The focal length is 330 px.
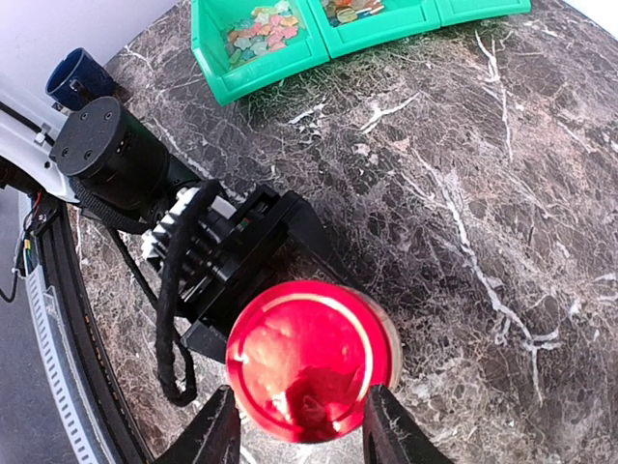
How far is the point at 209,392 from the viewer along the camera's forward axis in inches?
9.98

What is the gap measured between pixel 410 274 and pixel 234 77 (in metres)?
0.24

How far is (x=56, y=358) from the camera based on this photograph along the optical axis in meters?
0.31

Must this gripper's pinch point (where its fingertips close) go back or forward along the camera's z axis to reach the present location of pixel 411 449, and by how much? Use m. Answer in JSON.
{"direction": "back", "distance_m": 0.035}

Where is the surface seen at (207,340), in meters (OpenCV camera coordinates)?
(-0.054, 0.063, 0.181)

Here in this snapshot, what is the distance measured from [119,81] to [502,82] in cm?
53.5

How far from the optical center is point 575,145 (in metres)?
0.22

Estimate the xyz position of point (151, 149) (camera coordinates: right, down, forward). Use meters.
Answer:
(-0.096, -0.053, 0.194)

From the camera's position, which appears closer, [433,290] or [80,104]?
[433,290]

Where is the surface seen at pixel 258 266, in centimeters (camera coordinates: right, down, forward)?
(-2.8, 2.3, 22.0)

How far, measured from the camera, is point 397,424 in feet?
0.23

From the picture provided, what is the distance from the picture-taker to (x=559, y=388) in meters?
0.17

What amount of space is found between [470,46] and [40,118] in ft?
1.31

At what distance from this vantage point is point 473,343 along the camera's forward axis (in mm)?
208

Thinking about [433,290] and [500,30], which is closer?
[433,290]

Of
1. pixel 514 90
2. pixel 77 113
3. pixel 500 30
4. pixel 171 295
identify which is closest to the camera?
pixel 171 295

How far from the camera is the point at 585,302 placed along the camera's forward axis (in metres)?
0.19

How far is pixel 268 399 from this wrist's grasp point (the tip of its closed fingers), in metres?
0.03

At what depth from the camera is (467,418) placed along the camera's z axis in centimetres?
19.2

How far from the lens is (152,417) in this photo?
10.25 inches

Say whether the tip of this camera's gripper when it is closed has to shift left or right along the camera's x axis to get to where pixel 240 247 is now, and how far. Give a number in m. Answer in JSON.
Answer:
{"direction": "left", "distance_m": 0.035}

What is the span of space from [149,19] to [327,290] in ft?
2.20

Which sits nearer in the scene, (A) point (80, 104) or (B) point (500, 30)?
(B) point (500, 30)

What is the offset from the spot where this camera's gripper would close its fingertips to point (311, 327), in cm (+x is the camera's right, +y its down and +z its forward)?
(0.4, -1.8, 2.4)

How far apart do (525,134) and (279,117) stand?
9.31 inches

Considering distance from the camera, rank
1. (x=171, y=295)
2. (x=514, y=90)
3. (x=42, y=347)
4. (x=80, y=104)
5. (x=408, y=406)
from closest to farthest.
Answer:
(x=171, y=295), (x=408, y=406), (x=514, y=90), (x=42, y=347), (x=80, y=104)

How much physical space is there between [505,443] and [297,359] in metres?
0.20
